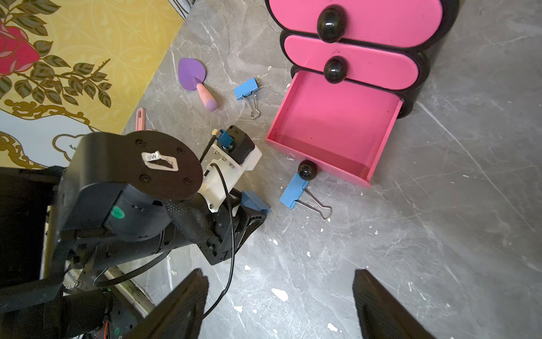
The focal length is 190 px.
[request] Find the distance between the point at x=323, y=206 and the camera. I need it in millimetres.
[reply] The point at x=323, y=206 sits about 296 millimetres away.
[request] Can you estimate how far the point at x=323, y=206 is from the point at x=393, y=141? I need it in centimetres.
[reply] 14.0 centimetres or so.
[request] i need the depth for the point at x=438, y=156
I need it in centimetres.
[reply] Its depth is about 26.6 centimetres.
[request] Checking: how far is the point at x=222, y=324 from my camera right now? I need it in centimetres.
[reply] The depth is 29.5 centimetres.
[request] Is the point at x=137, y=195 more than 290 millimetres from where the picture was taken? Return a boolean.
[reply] False
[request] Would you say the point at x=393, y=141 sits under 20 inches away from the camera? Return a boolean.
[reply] True
